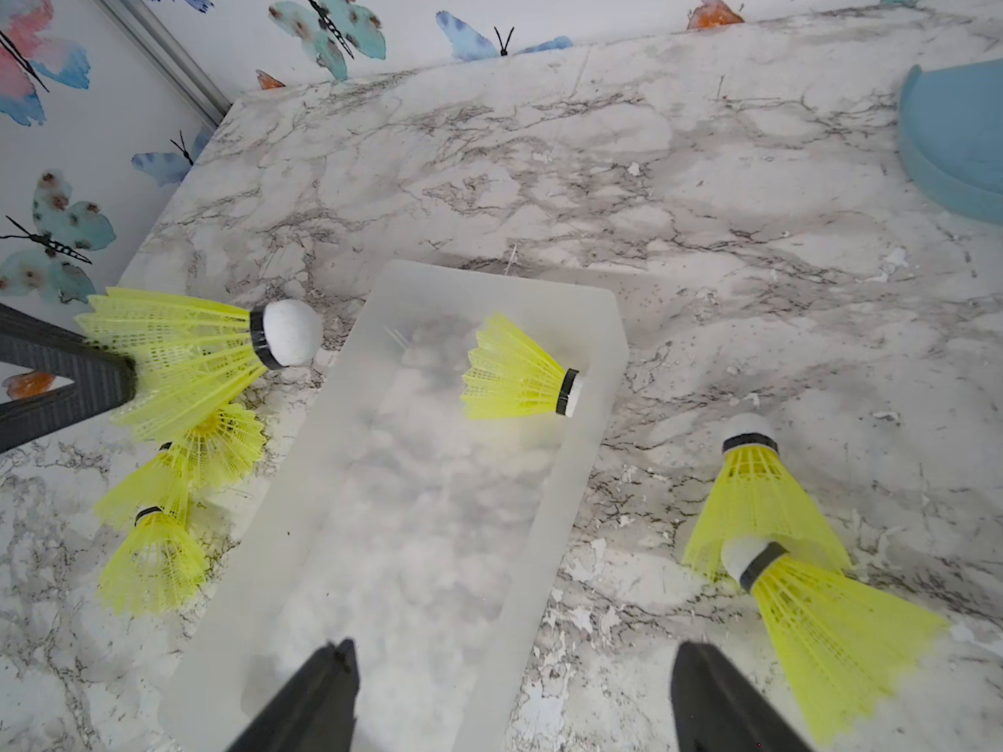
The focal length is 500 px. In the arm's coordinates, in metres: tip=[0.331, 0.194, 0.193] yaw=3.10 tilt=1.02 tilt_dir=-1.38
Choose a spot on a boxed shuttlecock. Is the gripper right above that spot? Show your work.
Boxed shuttlecock: pixel (517, 373)
Going straight down, the gripper lands at: (631, 690)
Offset right in the image ≈ -0.040 m
Offset up in the image ≈ 0.147 m
Image right, in the arm's axes = (cos(yaw), sin(yaw)) = (cos(3.10), sin(3.10)) = (-0.999, 0.042)
Image up, in the arm's axes = (-sin(yaw), cos(yaw)) = (-0.042, -0.999)
Move = offset right × image right + offset up × image up = -0.040 × (-0.999, 0.042) + 0.147 × (-0.042, -0.999) = (0.034, -0.149) m
Target = tip + move = (0.331, 0.194) + (0.034, -0.149) = (0.365, 0.045) m
Length of the move = √(0.034² + (-0.149)²) = 0.153 m
Lined up (within 0.02 m)? 0.153 ≥ 0.02, so no
